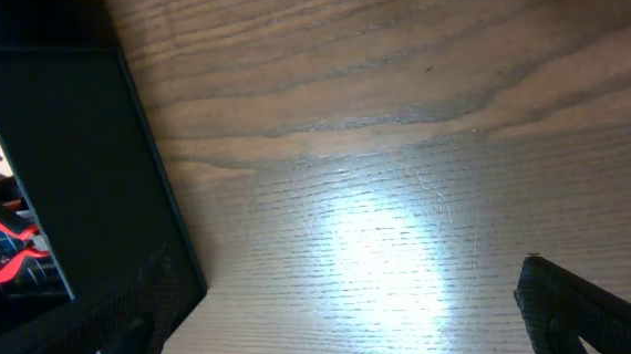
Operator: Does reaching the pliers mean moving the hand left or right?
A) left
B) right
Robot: A
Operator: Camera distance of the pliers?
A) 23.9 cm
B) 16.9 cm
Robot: A
